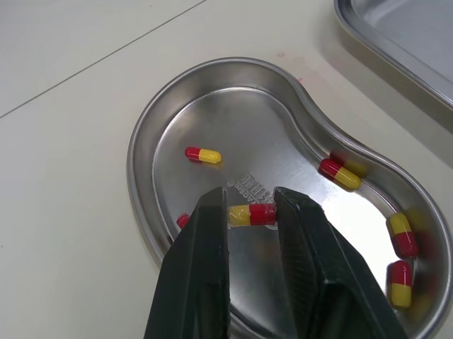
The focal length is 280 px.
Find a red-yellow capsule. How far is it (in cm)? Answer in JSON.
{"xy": [330, 169], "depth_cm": 14.5}
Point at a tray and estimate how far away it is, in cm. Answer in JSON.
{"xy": [239, 107], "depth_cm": 17.7}
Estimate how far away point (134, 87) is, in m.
0.208
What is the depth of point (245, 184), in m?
0.157
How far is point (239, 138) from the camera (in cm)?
16.9
